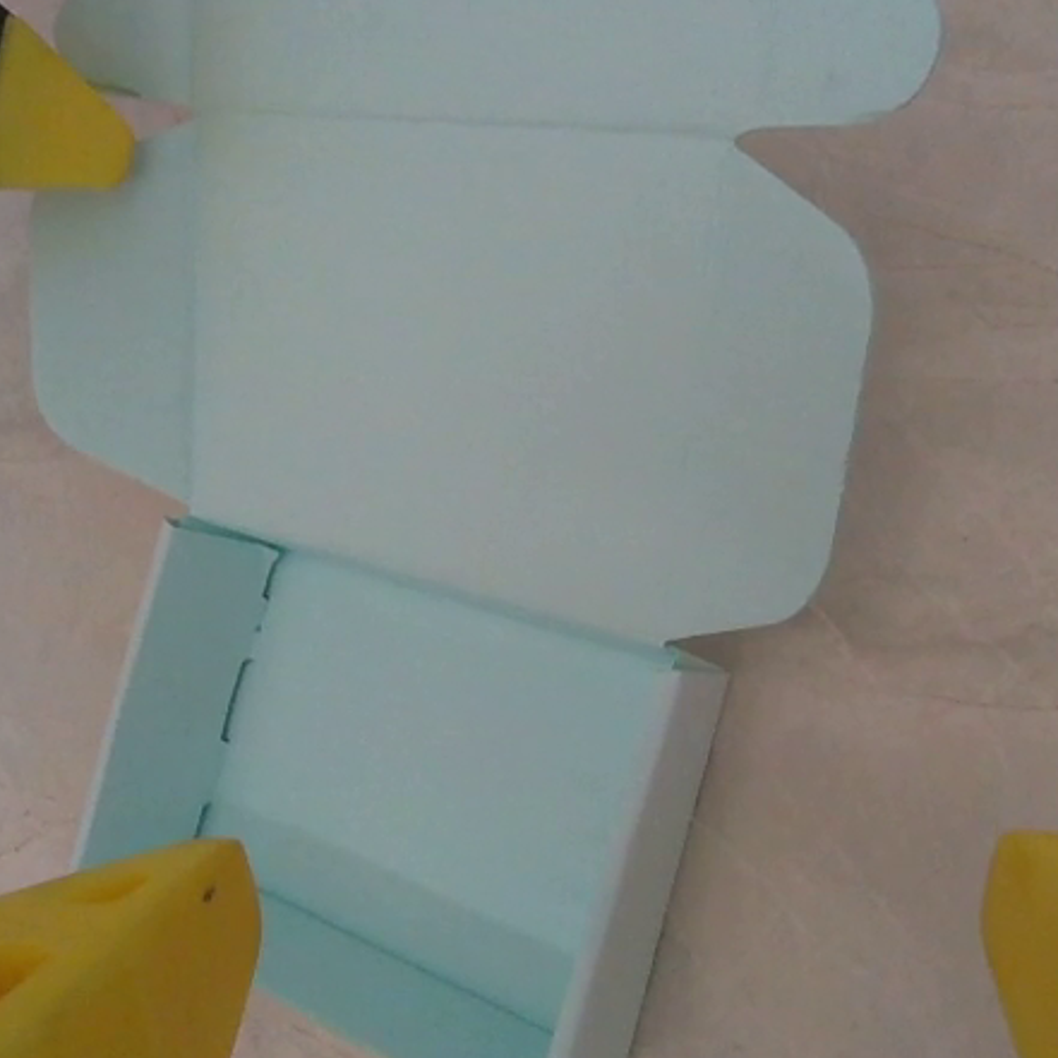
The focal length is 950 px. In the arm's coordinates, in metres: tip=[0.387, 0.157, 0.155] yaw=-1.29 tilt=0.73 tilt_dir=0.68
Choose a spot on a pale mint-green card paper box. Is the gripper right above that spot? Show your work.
Pale mint-green card paper box: pixel (483, 358)
Going straight down, the gripper lands at: (817, 792)
Gap right in the picture ≈ -0.059 m
Gap up in the picture ≈ 0.096 m
Picture right, in the arm's axes = (cos(yaw), sin(yaw)) = (cos(-1.29), sin(-1.29)) = (0.277, -0.961)
Picture up, in the arm's axes = (-sin(yaw), cos(yaw)) = (0.961, 0.277)
Move = gap right × picture right + gap up × picture up = -0.059 × (0.277, -0.961) + 0.096 × (0.961, 0.277) = (0.076, 0.083) m
Goal = tip + move = (0.387, 0.157) + (0.076, 0.083) = (0.463, 0.240) m
Length of the move = √(0.076² + 0.083²) = 0.113 m
Lined up (within 0.02 m)? 0.113 ≥ 0.02, so no
